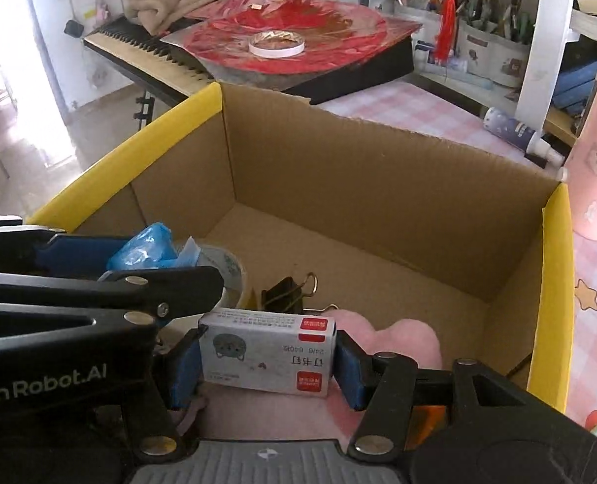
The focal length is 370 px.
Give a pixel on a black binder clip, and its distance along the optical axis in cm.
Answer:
(286, 294), 25.0 cm

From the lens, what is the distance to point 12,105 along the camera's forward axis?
6.164ft

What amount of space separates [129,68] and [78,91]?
6.192 feet

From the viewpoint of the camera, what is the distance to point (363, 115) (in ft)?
1.454

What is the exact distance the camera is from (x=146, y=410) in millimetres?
67

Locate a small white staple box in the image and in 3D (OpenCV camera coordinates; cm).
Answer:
(266, 350), at (-1.1, 3.8, 12.3)

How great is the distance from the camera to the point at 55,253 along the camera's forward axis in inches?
4.89

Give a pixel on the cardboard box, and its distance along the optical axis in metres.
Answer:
(377, 181), 0.233 metres

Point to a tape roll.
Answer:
(228, 269)

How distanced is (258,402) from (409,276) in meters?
0.175

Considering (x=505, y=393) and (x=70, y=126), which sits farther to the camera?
(x=70, y=126)

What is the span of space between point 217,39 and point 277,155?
367mm

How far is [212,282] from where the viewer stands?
0.426ft

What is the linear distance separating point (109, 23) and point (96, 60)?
1.353 meters

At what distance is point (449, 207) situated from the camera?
0.216 metres

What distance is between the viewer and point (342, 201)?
262 mm

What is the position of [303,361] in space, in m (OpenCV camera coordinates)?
(0.002, 0.041, 0.123)

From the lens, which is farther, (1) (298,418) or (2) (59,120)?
(2) (59,120)

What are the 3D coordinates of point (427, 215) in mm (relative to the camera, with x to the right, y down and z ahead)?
(84, -18, 229)

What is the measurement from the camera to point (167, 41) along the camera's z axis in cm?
54.2
